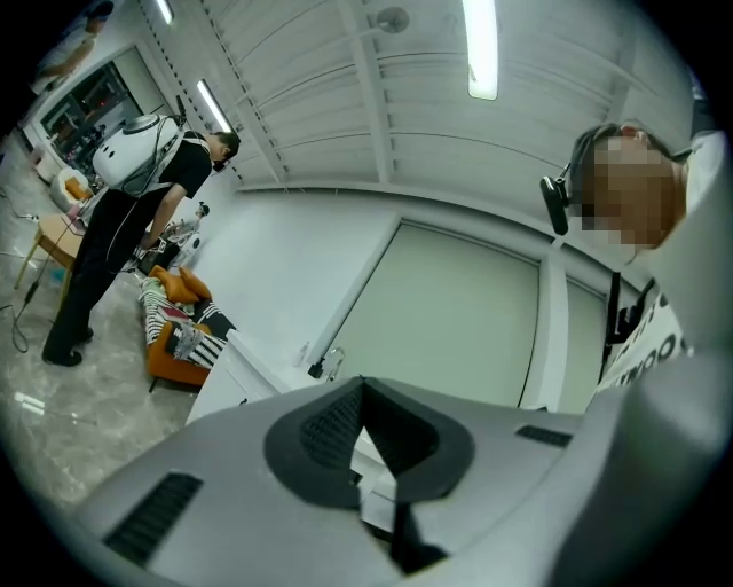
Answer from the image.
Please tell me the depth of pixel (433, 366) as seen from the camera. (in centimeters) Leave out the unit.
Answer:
115.7
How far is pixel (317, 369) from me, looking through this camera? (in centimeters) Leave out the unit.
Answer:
103.9
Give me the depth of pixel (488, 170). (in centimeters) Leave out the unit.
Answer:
118.8
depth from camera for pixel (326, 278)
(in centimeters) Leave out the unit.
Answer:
148.8
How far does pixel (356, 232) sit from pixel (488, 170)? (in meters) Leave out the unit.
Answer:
1.420
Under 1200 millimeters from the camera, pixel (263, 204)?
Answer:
Nope.
